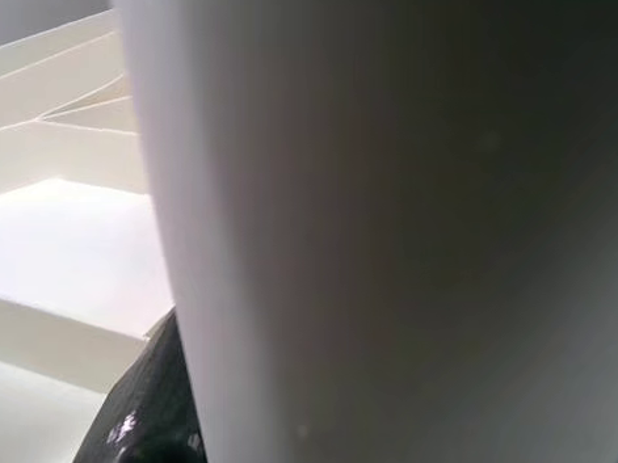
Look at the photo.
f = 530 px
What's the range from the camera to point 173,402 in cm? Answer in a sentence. It's 6.2 centimetres away.
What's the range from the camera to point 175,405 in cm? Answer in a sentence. It's 6.1 centimetres away.
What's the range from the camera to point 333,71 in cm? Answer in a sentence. It's 4.4 centimetres away.
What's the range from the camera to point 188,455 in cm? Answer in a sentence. It's 6.0 centimetres away.
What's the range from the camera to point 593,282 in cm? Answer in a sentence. It's 5.0 centimetres away.
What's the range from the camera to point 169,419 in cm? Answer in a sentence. It's 6.0 centimetres away.
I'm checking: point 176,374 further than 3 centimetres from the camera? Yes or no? yes
